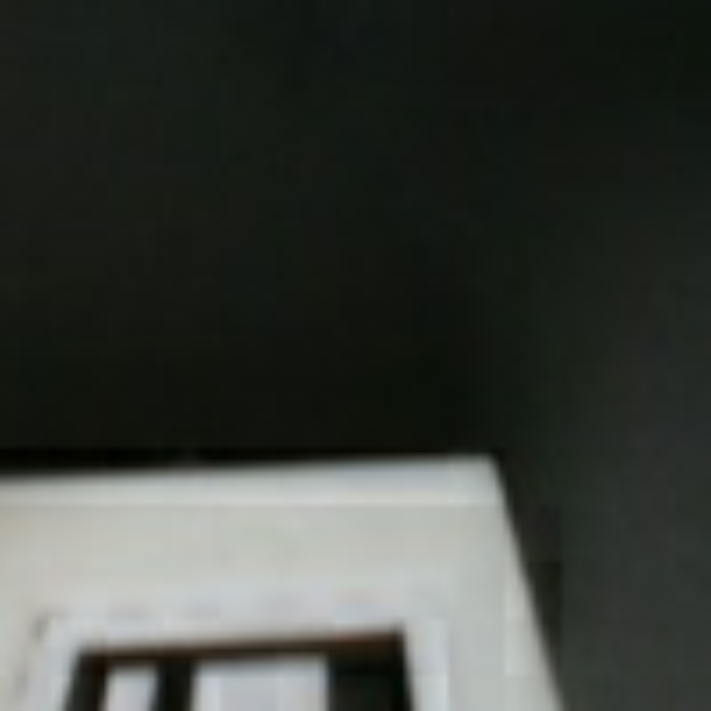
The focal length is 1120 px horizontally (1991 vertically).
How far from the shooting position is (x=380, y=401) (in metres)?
0.096

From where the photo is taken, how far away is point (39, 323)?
0.093 meters

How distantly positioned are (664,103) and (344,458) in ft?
0.103

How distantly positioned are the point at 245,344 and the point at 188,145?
0.010m

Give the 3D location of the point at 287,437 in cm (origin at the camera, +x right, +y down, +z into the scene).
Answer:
(-0.6, 0.4, 9.6)

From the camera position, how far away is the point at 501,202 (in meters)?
0.094

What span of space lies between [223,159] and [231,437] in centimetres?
1.3

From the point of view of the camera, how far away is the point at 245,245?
9.3 centimetres

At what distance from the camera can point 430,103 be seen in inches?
3.62

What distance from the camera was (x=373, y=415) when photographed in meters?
0.096

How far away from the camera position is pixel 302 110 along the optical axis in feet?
0.300

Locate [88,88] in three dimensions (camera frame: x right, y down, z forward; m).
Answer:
(-0.021, -0.012, 0.090)

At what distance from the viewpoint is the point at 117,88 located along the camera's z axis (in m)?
0.090

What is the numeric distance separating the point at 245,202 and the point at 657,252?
0.114 feet

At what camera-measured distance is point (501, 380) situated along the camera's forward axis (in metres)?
0.096

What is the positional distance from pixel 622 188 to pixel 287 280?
0.028 metres

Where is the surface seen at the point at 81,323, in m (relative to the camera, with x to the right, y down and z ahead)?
(-0.023, -0.001, 0.093)
